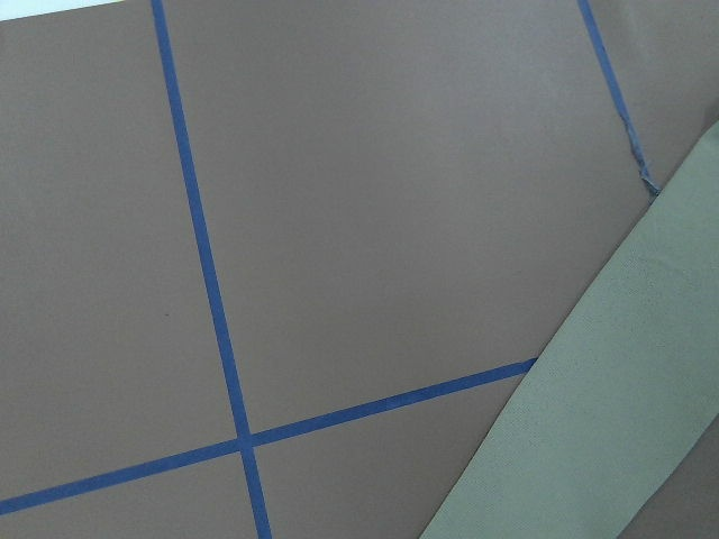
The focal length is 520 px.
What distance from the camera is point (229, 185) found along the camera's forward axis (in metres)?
0.445

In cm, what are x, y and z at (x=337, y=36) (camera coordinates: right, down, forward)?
(-2.1, -21.7, 48.0)

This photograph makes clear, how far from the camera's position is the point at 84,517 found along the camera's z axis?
0.389 m

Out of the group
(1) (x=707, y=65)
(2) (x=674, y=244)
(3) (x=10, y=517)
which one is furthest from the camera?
(1) (x=707, y=65)

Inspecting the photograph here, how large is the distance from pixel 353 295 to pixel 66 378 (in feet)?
0.765

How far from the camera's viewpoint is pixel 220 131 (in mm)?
453

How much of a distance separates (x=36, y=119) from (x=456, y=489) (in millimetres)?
463

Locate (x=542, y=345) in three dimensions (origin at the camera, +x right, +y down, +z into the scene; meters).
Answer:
(0.155, 0.062, 0.444)

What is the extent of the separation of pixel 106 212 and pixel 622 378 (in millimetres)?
456

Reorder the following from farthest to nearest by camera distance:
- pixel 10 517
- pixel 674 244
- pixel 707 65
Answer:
pixel 707 65, pixel 674 244, pixel 10 517

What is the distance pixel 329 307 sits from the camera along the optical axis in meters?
0.434

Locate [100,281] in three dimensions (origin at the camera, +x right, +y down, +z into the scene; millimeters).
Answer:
(-209, 7, 421)

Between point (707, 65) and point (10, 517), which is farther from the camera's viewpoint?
point (707, 65)

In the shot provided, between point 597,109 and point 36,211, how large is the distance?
50.2cm

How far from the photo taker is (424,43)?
1.596 feet

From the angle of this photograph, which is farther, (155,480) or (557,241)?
(557,241)

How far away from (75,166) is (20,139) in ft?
0.171

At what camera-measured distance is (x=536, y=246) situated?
460 mm

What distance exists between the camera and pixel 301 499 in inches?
15.93

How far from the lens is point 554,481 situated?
0.423 metres

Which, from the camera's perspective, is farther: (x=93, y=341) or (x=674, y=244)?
(x=674, y=244)

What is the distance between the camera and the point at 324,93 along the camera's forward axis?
46.8 centimetres

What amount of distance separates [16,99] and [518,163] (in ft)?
1.442
